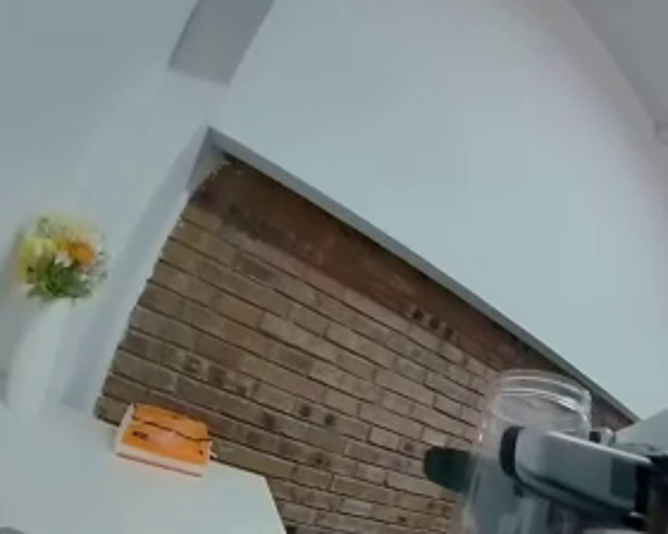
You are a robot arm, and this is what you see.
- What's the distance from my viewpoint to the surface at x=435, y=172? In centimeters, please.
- It's about 102.7 cm away.
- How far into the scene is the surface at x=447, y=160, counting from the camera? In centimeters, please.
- Around 104.6 cm.
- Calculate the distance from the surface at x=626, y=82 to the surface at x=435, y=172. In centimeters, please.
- Best guess: 153.7 cm.
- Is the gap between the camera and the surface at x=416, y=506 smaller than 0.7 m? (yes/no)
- No
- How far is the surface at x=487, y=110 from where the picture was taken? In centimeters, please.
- I'd say 112.9 cm.
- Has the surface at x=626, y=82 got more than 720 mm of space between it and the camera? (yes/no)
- Yes
